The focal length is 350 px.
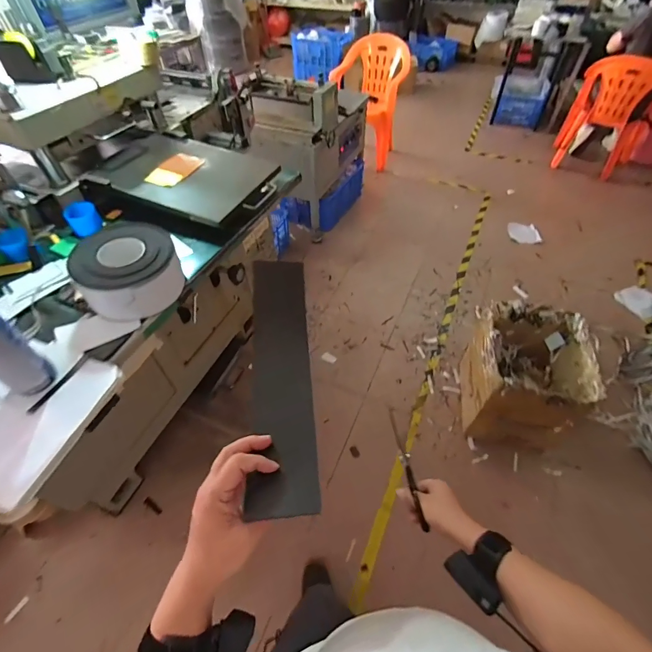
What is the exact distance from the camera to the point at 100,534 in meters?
1.24

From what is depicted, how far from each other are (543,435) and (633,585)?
49.5cm

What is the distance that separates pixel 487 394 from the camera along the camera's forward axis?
1.22 m

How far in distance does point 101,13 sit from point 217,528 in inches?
69.01

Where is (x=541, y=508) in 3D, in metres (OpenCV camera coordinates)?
(0.780, 0.659, 1.284)

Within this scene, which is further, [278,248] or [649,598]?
[278,248]

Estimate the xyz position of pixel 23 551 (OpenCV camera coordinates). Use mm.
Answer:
(-1021, 761, 1197)

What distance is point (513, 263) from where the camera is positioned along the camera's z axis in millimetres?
2044

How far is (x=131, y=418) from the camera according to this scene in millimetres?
1252

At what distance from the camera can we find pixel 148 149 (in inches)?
38.46

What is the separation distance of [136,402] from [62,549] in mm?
546

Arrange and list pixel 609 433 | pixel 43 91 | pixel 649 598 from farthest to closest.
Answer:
pixel 609 433 > pixel 649 598 > pixel 43 91

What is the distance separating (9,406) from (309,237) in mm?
1894

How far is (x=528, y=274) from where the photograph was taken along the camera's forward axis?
2004 millimetres

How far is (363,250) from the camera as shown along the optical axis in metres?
2.27

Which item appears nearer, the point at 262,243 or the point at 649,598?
the point at 649,598

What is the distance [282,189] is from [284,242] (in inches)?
49.96

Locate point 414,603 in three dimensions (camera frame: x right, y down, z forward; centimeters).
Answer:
(28.7, 89.5, 114.5)

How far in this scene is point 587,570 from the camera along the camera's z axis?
1.18 meters

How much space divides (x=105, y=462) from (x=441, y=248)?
80.96 inches

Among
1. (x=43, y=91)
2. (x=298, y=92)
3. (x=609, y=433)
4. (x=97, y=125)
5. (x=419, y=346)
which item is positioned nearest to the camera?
(x=43, y=91)

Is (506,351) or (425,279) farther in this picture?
(425,279)

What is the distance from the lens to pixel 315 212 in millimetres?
2130
